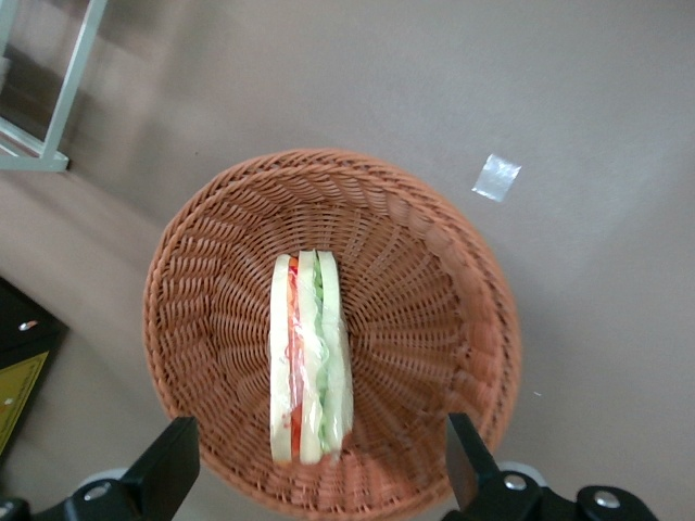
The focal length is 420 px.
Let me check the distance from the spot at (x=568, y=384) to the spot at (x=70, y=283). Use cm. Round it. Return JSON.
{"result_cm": 48}
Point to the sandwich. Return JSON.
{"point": [308, 352]}
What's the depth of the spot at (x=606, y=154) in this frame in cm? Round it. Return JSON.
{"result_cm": 31}
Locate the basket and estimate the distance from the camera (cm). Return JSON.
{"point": [434, 304], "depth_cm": 34}
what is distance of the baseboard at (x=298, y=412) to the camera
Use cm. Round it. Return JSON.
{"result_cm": null}
